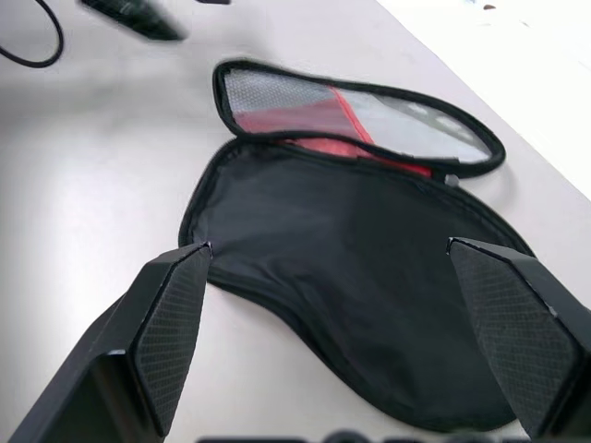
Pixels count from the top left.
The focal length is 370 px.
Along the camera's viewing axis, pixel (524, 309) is 0.072 metres out.
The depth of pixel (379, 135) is 0.397 metres.
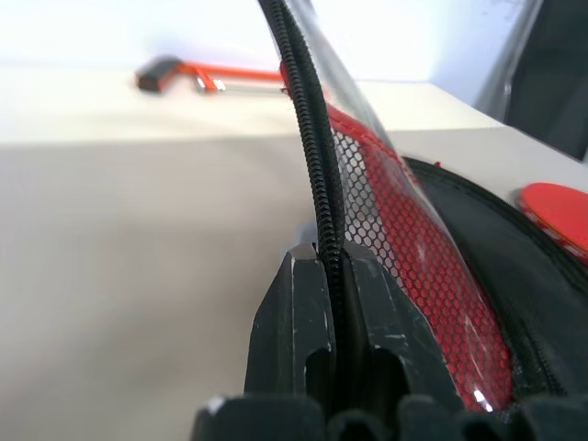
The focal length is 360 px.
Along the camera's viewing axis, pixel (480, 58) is 0.841 metres out.
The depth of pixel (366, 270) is 0.075 metres.
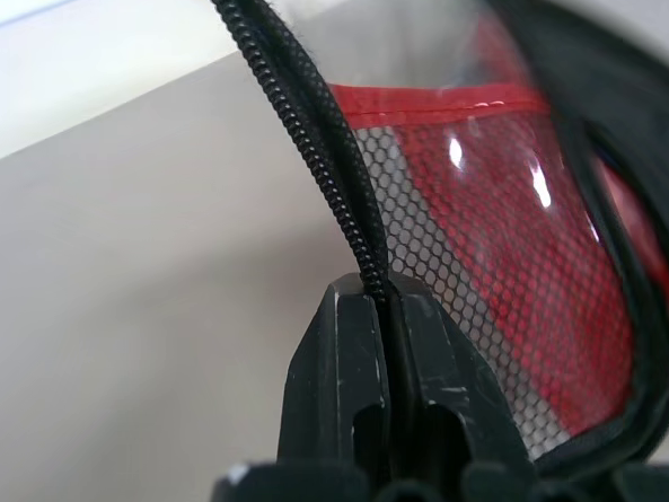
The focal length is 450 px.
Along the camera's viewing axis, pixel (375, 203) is 0.083 metres out.
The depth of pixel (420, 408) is 0.061 metres.
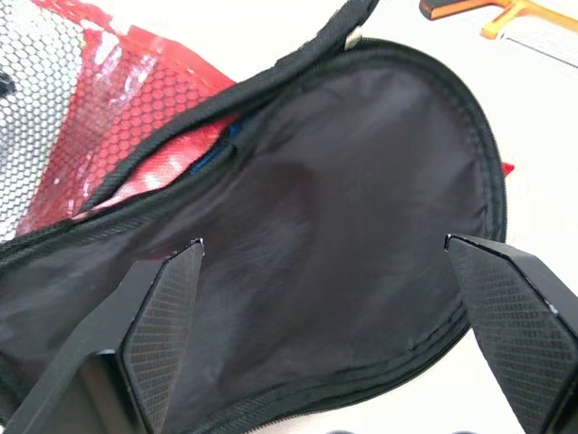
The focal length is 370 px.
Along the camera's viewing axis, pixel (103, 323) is 0.065 metres out.
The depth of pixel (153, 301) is 0.073 metres.
